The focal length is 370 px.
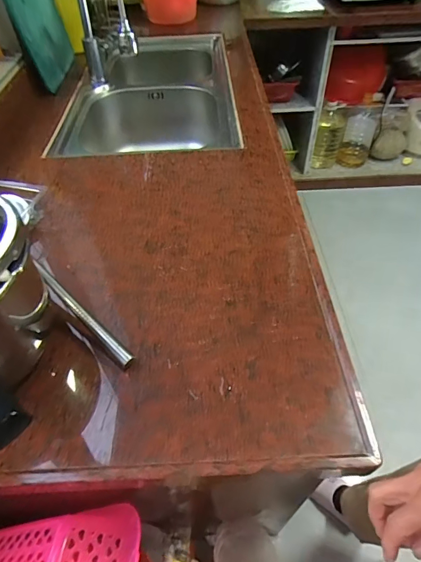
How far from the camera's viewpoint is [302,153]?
211.7 centimetres

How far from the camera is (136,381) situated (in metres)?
0.419

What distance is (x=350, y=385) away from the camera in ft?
1.352

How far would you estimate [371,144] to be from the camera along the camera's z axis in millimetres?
2118

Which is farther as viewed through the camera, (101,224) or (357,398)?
(101,224)

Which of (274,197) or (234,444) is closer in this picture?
(234,444)

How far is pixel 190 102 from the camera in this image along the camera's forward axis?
1.064m

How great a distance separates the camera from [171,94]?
1.049 m

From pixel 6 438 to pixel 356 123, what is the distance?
2.244 m

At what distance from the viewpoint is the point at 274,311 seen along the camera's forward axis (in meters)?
0.480

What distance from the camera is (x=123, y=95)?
3.320 ft

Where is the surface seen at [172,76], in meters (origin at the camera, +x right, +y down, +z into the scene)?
(-0.136, -0.732, 1.313)

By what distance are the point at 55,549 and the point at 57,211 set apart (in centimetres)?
48.0

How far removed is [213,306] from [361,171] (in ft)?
6.380

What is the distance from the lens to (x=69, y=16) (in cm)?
102.7

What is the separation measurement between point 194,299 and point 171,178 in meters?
0.294

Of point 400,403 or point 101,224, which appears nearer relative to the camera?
point 101,224

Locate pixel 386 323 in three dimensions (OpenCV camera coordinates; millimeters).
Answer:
(759, 185, 1583)

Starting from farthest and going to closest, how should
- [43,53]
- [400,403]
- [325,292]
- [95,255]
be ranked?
1. [400,403]
2. [43,53]
3. [95,255]
4. [325,292]

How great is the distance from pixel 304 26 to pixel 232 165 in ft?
3.605

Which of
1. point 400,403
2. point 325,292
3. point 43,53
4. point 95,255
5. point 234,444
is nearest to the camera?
point 234,444

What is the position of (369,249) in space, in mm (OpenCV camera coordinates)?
(869, -170, 2007)

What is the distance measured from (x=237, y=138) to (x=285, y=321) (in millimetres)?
502
